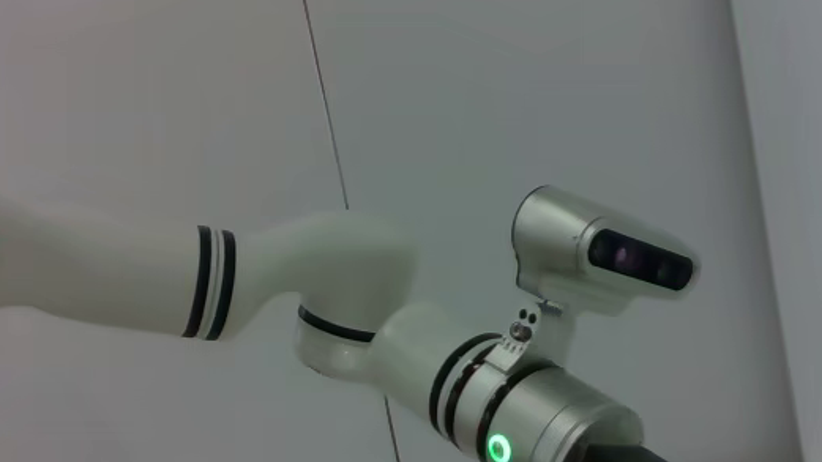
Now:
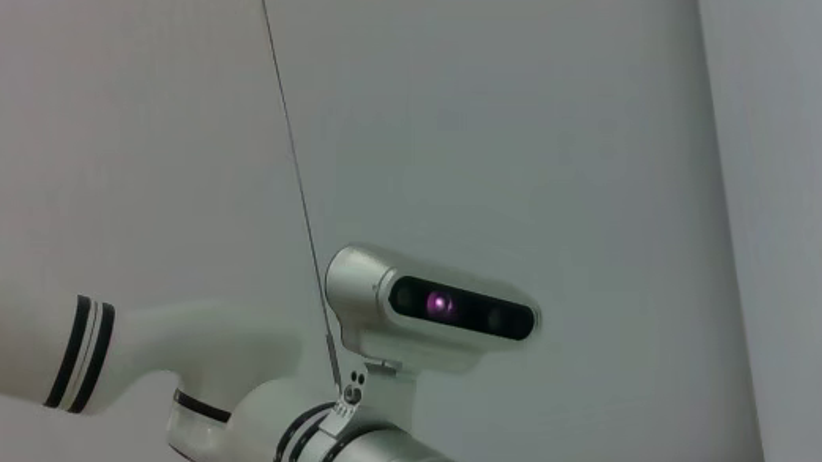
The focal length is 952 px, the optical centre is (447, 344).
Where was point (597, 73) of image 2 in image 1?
[633, 75]
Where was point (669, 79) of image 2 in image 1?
[704, 79]
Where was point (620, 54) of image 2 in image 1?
[656, 56]
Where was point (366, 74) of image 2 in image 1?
[408, 81]
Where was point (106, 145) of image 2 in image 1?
[159, 155]
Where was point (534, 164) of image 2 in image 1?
[572, 165]
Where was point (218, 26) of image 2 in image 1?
[265, 37]
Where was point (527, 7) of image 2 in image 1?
[564, 12]
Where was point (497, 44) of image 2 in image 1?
[535, 49]
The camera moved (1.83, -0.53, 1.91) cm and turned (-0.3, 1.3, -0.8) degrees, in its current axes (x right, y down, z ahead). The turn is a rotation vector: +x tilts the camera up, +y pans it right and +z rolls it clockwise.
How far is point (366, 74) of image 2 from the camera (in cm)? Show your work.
Same point in image 1: (408, 81)
Lens distortion: small
Corrected for the turn = (408, 81) rotated by (0.3, -1.3, 0.8) degrees = (390, 75)
Disparity in x = 390 - 366 = 24 px
Pixels from centre = 390 - 447 = -57 px
Depth = (focal length * move right - pixels from centre * move ahead) / disparity = (952 * 1.83 - (-57) * 1.91) / 24 = (1742.16 - (-108.87)) / 24 = 1851.03 / 24 = 77.1 cm
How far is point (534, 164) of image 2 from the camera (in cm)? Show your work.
Same point in image 1: (572, 165)
Lens distortion: small
Corrected for the turn = (572, 165) rotated by (0.3, -1.3, 0.8) degrees = (553, 162)
Disparity in x = 553 - 534 = 19 px
Pixels from centre = 553 - 447 = 106 px
Depth = (focal length * move right - pixels from centre * move ahead) / disparity = (952 * 1.83 - 106 * 1.91) / 19 = (1742.16 - 202.46) / 19 = 1539.7 / 19 = 81.0 cm
